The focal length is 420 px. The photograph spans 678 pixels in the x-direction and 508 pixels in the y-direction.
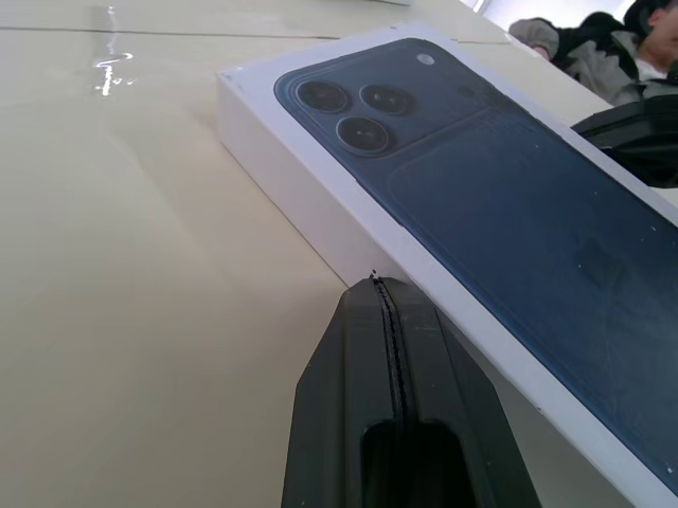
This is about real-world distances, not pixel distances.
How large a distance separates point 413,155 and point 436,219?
0.023 meters

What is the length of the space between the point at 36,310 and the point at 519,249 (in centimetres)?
11.0

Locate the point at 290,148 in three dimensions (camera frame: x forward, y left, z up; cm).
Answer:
(10.6, 1.2, 2.7)

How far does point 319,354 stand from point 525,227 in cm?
7.0

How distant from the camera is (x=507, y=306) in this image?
0.093 meters

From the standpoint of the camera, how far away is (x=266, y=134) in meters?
0.110

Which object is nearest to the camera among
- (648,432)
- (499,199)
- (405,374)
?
(405,374)

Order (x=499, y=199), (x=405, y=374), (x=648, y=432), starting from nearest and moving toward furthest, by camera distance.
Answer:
(x=405, y=374) < (x=648, y=432) < (x=499, y=199)

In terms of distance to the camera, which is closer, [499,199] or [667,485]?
[667,485]

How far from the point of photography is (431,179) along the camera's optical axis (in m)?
0.112

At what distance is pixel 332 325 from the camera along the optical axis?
8.0cm

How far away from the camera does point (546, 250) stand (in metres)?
0.108

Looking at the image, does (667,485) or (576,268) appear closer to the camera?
(667,485)

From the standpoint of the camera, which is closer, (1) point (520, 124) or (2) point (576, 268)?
(2) point (576, 268)

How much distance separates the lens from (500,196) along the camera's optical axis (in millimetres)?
116

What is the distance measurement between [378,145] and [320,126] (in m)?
0.017

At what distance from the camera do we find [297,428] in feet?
0.197

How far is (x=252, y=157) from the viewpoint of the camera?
123 millimetres

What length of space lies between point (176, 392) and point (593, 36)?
132.7 cm

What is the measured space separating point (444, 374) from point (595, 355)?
0.051 m

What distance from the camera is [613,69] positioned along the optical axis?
98.5 centimetres

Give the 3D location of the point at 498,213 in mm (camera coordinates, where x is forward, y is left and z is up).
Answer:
(112, -43, 11)

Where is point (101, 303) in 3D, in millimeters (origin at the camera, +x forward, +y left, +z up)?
(88, 51, -10)
